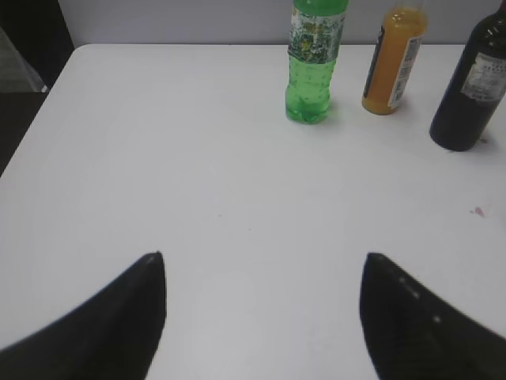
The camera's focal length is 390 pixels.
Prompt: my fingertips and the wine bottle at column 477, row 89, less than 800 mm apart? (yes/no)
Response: Yes.

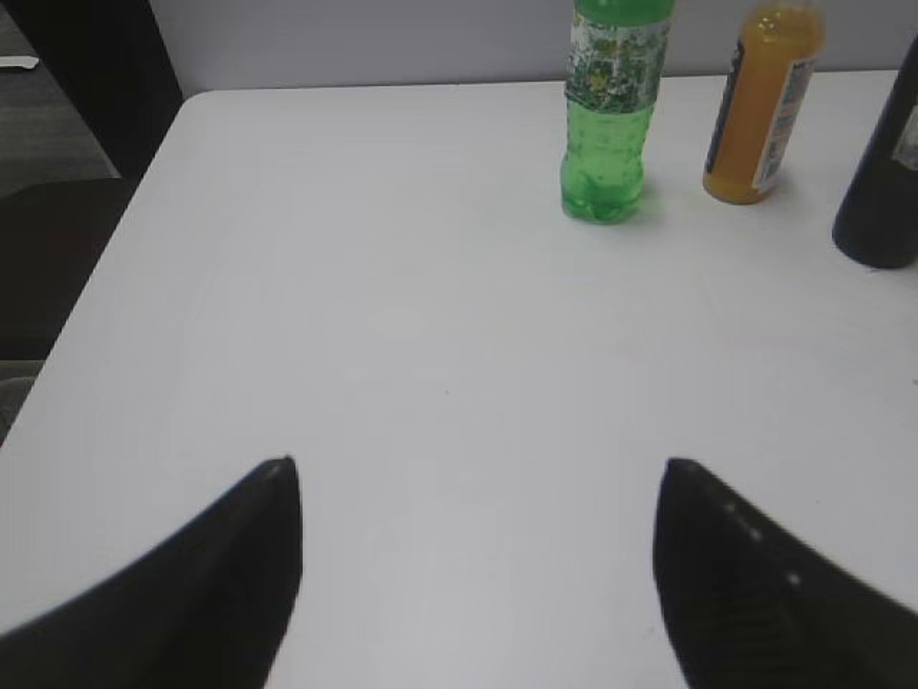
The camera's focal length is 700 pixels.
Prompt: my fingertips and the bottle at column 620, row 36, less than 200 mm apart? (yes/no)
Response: No.

